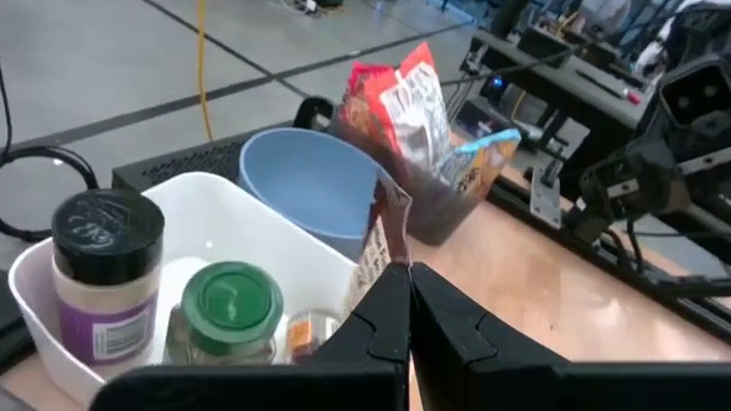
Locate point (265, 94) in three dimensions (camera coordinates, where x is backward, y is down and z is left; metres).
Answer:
(-2.450, -0.678, 0.610)

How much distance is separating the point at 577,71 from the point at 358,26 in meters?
3.862

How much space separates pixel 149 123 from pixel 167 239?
5.887ft

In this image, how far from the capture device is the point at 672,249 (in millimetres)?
708

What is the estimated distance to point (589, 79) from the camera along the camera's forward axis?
98.4 centimetres

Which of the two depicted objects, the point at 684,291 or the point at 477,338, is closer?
the point at 477,338

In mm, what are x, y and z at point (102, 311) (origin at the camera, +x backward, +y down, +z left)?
(-188, 50, 125)

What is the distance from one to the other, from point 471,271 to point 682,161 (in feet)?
0.726

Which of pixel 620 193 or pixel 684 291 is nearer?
pixel 620 193

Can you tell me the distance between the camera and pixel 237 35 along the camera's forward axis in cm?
294.9

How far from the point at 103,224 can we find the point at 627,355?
1.703ft

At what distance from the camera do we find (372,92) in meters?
0.403

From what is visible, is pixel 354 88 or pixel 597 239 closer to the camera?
pixel 354 88

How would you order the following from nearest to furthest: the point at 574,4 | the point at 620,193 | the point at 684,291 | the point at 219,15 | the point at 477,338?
the point at 477,338 < the point at 620,193 < the point at 684,291 < the point at 574,4 < the point at 219,15

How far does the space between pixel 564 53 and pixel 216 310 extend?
975mm

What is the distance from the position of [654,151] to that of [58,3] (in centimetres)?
308.0

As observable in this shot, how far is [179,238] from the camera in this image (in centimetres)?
29.4

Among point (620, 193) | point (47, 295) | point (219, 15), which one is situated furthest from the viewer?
point (219, 15)

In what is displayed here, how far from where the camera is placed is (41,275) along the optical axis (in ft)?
0.637

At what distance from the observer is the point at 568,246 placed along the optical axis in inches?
23.27

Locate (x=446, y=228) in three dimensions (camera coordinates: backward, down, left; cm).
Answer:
(-45.2, 2.6, -9.1)

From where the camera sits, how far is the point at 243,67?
2.616 meters

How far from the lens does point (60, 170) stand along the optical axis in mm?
1402
